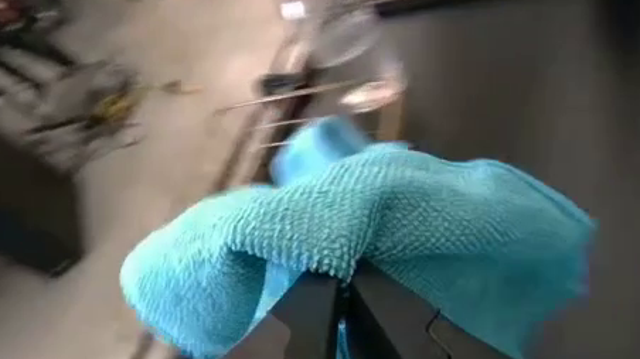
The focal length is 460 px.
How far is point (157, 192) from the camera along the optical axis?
226.2 cm

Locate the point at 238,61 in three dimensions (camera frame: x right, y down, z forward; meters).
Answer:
(-0.456, -0.656, 2.556)

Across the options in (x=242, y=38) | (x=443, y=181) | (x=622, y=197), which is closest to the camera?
(x=443, y=181)

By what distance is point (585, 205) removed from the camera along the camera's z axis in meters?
0.386

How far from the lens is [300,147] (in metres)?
0.463

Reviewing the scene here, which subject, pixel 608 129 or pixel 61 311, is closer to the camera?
pixel 608 129

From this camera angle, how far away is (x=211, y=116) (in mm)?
2390

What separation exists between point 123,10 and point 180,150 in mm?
2197

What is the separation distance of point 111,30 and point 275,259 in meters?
4.199

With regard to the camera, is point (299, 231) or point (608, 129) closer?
point (299, 231)

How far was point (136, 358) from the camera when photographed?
67.92 inches

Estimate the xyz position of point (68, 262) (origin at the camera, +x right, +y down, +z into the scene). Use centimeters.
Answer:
(-125.9, 41.5, 221.6)

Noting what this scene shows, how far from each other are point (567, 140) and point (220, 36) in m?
2.675

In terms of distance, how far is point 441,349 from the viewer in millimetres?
63

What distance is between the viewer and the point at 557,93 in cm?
45.5

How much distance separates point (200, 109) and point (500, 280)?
249.7 centimetres

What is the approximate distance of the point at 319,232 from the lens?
99 millimetres
